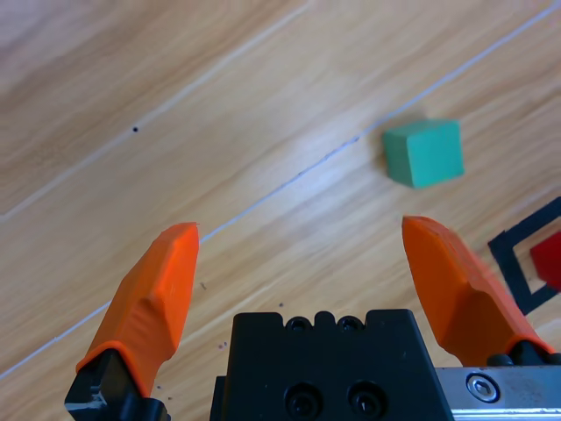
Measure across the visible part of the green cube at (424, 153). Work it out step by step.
Physical span ≈ 5.4 cm
Opposite edges: (386, 160), (461, 147)
Span in pixels = sqrt((461 - 386)^2 + (160 - 147)^2) = 76 px
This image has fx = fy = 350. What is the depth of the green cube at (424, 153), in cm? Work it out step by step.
Distance = focal length * physical span / span in pixels = 350 * 5.4 / 76 = 24.9 cm
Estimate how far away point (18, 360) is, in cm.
28.5
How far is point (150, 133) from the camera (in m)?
0.249
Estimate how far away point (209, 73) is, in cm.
24.3
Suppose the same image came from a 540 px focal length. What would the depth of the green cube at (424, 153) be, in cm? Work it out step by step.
Distance = focal length * physical span / span in pixels = 540 * 5.4 / 76 = 38.4 cm
